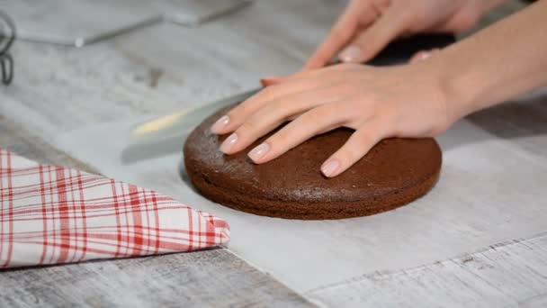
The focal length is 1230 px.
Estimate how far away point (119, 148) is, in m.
0.981
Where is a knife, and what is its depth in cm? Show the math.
Pixel: (186, 121)
Edges: (121, 153), (451, 34)
Apparent span = √((451 − 121)² + (153 − 34)²) = 351 px
Real span ≈ 27.9 cm
Distance = focal length × real span ÷ apparent span = 1230 × 27.9 ÷ 351 = 97.8 cm
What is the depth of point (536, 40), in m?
0.940
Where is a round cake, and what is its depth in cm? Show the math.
Pixel: (306, 179)
Edges: (187, 174), (437, 177)
Apparent span = √((437 − 187)² + (177 − 174)²) = 250 px
Real span ≈ 17.9 cm
Distance = focal length × real span ÷ apparent span = 1230 × 17.9 ÷ 250 = 88.1 cm
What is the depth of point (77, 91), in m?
1.086
